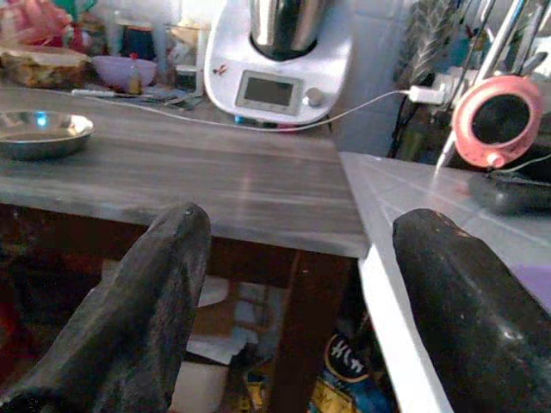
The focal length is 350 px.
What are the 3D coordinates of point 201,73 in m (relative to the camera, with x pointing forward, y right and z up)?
(0.794, -0.167, 0.293)

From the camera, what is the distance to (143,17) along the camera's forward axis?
82.3 centimetres

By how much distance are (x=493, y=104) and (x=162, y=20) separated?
2.384 feet

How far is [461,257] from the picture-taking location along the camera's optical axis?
0.229 feet

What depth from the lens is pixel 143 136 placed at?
0.504 metres

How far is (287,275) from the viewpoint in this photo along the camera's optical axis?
34.1 centimetres

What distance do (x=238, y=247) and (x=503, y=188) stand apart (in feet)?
1.085

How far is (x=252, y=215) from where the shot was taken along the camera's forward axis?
339mm

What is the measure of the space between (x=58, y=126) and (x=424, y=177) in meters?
0.512

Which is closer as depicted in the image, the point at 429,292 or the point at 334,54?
the point at 429,292

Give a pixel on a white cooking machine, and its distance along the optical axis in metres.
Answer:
(280, 64), 0.648 metres

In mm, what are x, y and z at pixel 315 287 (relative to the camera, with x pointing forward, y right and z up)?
(345, 41, -86)

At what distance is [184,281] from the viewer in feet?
0.250

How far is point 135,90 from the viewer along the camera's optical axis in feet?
2.402

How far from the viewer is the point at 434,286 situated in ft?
0.248

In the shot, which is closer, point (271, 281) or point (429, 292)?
point (429, 292)

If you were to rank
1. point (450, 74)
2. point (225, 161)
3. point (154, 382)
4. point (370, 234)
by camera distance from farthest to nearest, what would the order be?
1. point (450, 74)
2. point (225, 161)
3. point (370, 234)
4. point (154, 382)

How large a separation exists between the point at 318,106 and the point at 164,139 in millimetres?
289
